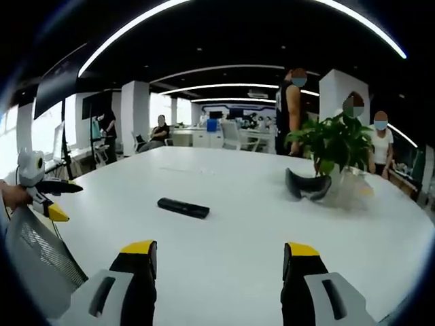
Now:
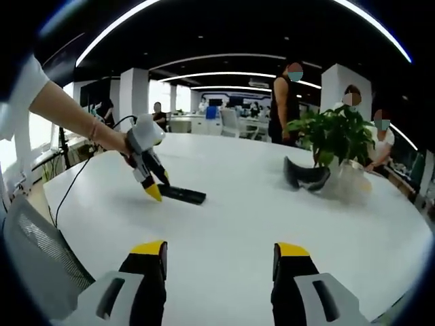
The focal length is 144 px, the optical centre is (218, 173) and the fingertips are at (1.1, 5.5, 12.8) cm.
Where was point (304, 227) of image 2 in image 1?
[307, 236]
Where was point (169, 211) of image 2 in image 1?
[173, 224]
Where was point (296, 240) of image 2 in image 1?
[304, 241]
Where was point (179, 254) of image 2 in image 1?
[184, 264]
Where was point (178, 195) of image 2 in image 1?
[182, 210]
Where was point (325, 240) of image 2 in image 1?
[328, 247]
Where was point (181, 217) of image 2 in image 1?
[186, 230]
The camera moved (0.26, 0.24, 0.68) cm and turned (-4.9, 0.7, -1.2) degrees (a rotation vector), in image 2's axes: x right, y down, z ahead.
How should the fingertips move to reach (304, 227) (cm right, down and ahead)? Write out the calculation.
Same point in image 1: (307, 236)
Lens distortion: too large to triangulate
Estimated depth ~ 26.3 cm
Right of the camera ~ 19.4 cm
Down from the camera ~ 12.2 cm
From the fingertips = (right, down, depth) - fingertips = (19.4, 12.2, 26.3) - (1.1, 5.5, 12.8) = (18.3, 6.7, 13.5) cm
Would the fingertips close on that exact spot? no
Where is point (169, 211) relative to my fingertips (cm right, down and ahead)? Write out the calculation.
Same point in image 1: (173, 224)
Lens distortion: small
With the camera's turn undone = (173, 224) rotated by (4.9, -0.7, 1.2) degrees = (171, 210)
Parallax in x = 171 - 169 = 2 px, too small to triangulate
Estimated depth ~ 30.5 cm
Right of the camera ~ -11.1 cm
Down from the camera ~ 8.6 cm
From the fingertips = (right, down, depth) - fingertips = (-11.1, 8.6, 30.5) - (1.1, 5.5, 12.8) = (-12.2, 3.1, 17.7) cm
Would the fingertips close on that exact spot? no
